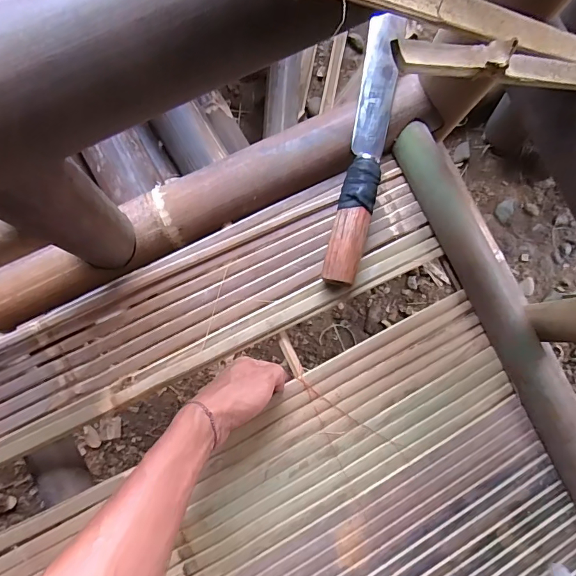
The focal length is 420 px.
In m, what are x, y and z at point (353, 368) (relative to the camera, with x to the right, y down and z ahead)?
(0.072, 0.088, 0.460)

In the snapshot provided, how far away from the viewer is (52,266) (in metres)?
0.431

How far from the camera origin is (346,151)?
1.515 feet

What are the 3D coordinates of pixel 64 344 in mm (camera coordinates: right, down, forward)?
(-226, 58, 428)

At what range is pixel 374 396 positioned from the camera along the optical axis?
0.456m

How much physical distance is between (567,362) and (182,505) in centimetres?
76.4

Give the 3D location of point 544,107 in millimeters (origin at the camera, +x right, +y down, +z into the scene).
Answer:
(215, -151, 353)

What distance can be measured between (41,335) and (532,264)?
800 millimetres

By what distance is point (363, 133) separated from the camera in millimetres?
458

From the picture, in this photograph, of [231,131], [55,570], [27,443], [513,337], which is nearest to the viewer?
[55,570]

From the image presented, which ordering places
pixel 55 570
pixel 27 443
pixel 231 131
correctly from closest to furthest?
pixel 55 570 → pixel 27 443 → pixel 231 131

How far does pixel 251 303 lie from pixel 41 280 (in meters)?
0.216

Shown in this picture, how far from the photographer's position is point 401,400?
0.458 meters

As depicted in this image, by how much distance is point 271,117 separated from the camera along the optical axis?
70.6 cm

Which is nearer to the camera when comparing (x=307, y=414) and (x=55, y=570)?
(x=55, y=570)

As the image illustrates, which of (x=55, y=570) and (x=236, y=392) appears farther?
(x=236, y=392)

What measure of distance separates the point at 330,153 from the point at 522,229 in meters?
0.523

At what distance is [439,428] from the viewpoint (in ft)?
1.510

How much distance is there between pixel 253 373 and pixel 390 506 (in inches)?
8.39

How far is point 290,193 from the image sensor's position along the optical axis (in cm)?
46.9

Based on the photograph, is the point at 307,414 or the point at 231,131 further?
the point at 231,131

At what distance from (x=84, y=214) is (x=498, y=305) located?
417 mm

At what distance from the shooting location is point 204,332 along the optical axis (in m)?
0.446
